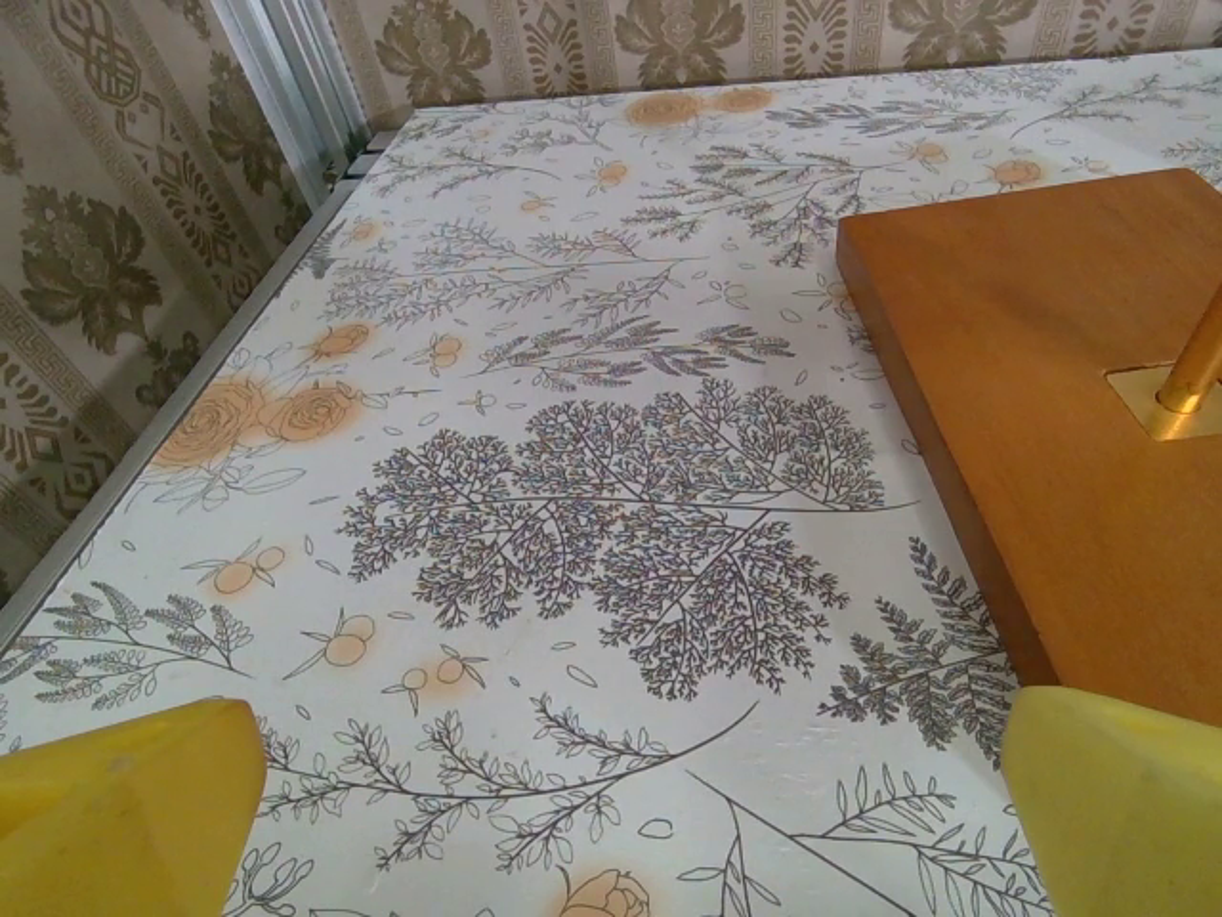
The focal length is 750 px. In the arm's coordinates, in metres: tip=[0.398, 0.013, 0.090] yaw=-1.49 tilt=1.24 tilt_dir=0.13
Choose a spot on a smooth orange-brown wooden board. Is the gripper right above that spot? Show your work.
Smooth orange-brown wooden board: at (999, 304)
Going straight down, the gripper lands at: (678, 895)
Error right in the picture ≈ 0.106 m
Error up in the picture ≈ 0.147 m
Picture right, in the arm's axes = (cos(yaw), sin(yaw)) = (cos(-1.49), sin(-1.49)) = (0.081, -0.997)
Picture up, in the arm's axes = (-sin(yaw), cos(yaw)) = (0.997, 0.081)
Move = error right × picture right + error up × picture up = 0.106 × (0.081, -0.997) + 0.147 × (0.997, 0.081) = (0.155, -0.094) m
Goal = tip + move = (0.398, 0.013) + (0.155, -0.094) = (0.553, -0.081) m
Distance to move = √(0.155² + (-0.094)²) = 0.181 m
Lined up (within 0.02 m)? 0.181 ≥ 0.02, so no
